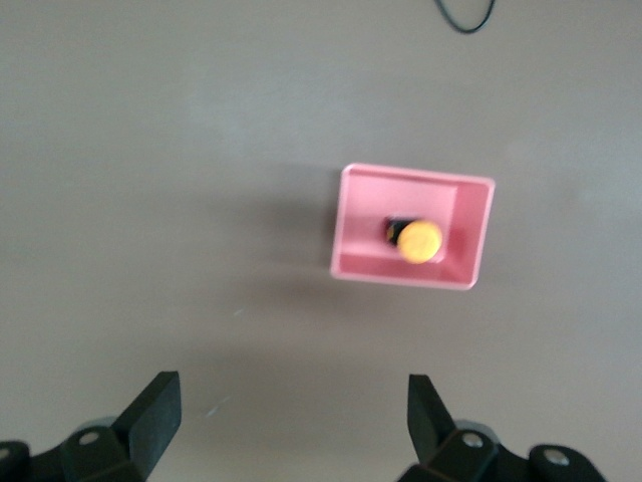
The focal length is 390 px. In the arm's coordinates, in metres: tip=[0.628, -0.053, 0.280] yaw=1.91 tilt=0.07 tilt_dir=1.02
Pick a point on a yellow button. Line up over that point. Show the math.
Yellow button: pixel (419, 241)
Where the gripper would land: (300, 252)
Gap right in the image ≈ 0.113 m
Gap up in the image ≈ 0.025 m
Image right, in the arm's axes = (cos(yaw), sin(yaw)) = (cos(1.91), sin(1.91)) = (-0.333, 0.943)
Image up, in the arm's axes = (-sin(yaw), cos(yaw)) = (-0.943, -0.333)
Move = gap right * image right + gap up * image up = 0.113 * (-0.333, 0.943) + 0.025 * (-0.943, -0.333) = (-0.061, 0.098) m
New position = tip + move = (0.628, -0.053) + (-0.061, 0.098) = (0.567, 0.045) m
Length of the move = sqrt((-0.061)^2 + 0.098^2) = 0.115 m
Lined up before the move (within 0.02 m)? 0.115 >= 0.02, so no
